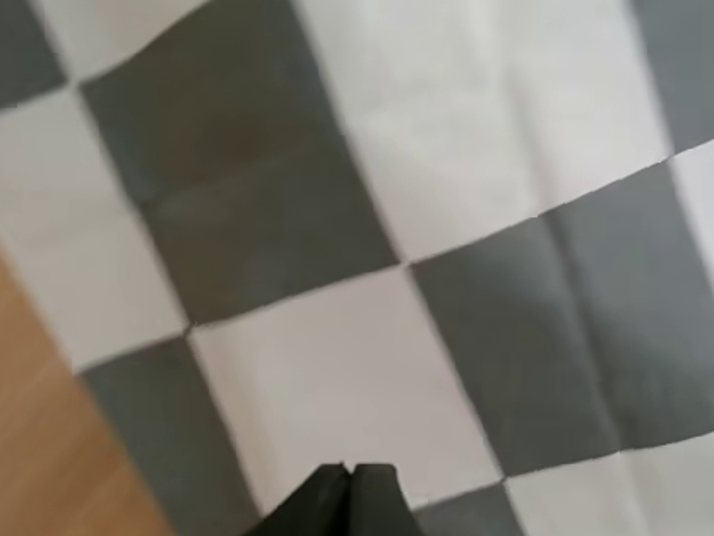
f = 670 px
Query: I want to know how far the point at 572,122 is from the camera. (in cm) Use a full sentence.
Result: From the lens, the point at 572,122 is about 33.0 centimetres away.
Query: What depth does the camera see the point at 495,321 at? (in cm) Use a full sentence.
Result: Seen from the camera, the point at 495,321 lies at a depth of 36.3 centimetres.
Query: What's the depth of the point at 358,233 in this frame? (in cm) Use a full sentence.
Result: The z-distance from the camera to the point at 358,233 is 35.9 centimetres.
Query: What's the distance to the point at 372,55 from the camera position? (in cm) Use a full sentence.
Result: Measured from the camera, the point at 372,55 is 32.9 centimetres away.
